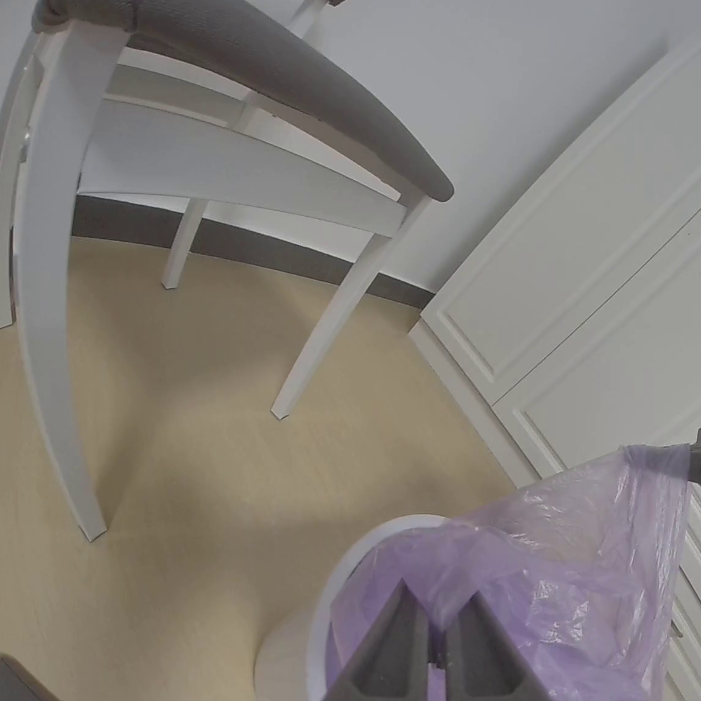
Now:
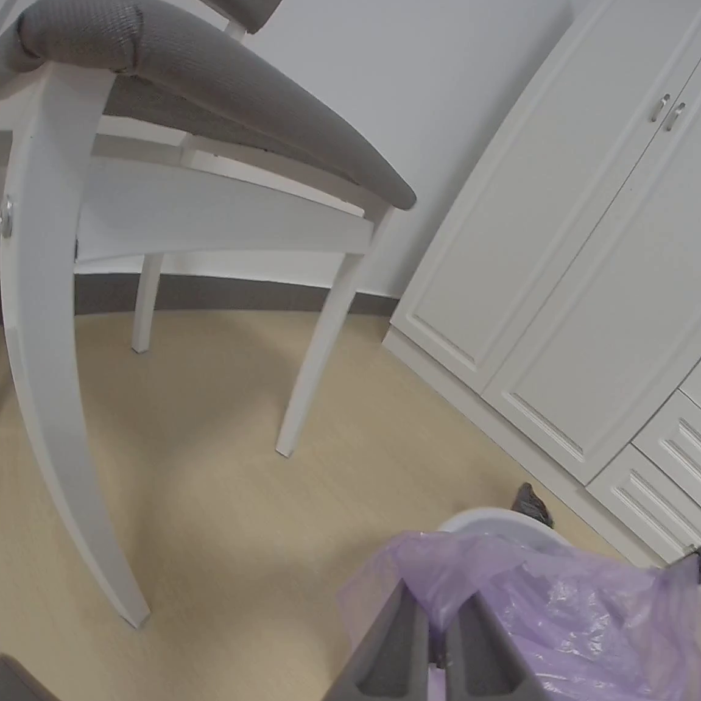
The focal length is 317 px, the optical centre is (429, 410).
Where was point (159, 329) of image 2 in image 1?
[191, 271]
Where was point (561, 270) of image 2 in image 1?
[599, 300]
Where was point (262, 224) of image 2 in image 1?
[276, 185]
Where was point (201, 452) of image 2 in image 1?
[199, 394]
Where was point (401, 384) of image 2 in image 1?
[414, 377]
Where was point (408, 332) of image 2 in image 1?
[435, 328]
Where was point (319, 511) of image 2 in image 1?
[296, 479]
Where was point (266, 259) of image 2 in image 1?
[311, 226]
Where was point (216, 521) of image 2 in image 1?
[194, 462]
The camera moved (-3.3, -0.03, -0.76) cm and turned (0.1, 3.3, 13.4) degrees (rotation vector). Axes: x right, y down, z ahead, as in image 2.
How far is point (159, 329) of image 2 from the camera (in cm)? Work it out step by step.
In image 1: (191, 271)
Lens distortion: too large to triangulate
Estimated depth ≈ 54.8 cm
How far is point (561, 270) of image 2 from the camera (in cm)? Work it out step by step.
In image 1: (599, 300)
Lens distortion: too large to triangulate
Estimated depth ≈ 74.4 cm
